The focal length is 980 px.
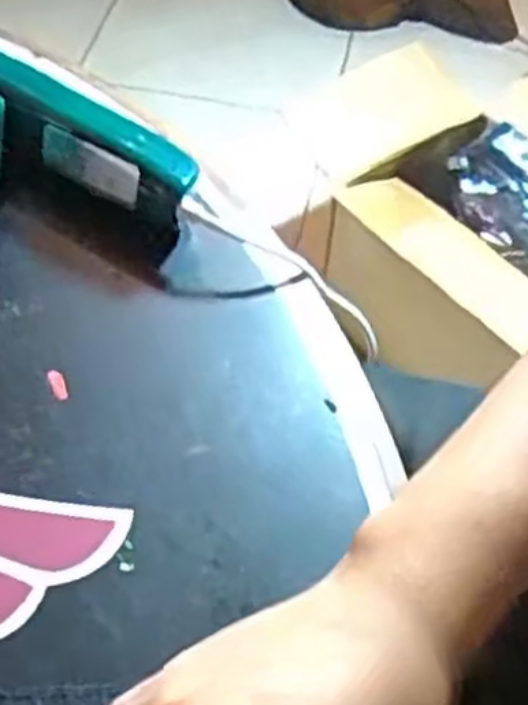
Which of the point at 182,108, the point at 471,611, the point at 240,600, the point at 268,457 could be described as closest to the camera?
the point at 471,611

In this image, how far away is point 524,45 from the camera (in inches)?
60.82

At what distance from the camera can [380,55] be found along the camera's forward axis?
1518 mm

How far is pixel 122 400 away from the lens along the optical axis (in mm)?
460

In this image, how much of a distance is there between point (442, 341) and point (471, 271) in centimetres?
10.3

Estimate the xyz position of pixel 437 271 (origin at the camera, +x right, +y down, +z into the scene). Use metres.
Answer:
(0.177, -0.083, 1.020)

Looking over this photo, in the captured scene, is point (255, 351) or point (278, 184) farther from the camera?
point (278, 184)

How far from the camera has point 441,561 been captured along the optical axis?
0.330 m

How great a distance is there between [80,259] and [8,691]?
228 millimetres

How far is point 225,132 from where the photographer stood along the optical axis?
1497mm

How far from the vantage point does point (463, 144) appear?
3.680 ft

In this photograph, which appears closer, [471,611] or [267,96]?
[471,611]

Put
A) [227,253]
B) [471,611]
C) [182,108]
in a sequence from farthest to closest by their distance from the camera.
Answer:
1. [182,108]
2. [227,253]
3. [471,611]

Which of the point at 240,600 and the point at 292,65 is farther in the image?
the point at 292,65

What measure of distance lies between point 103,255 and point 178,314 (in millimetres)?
55

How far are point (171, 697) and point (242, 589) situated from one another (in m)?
0.096

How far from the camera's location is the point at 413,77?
59.49 inches

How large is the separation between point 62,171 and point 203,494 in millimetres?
202

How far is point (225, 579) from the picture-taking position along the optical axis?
408 mm

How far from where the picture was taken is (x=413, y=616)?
321 millimetres

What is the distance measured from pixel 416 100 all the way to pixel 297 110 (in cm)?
18.4

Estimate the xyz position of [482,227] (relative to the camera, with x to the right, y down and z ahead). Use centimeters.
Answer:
(23.0, -13.2, 105.7)

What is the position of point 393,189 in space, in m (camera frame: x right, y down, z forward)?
(0.139, -0.177, 1.075)
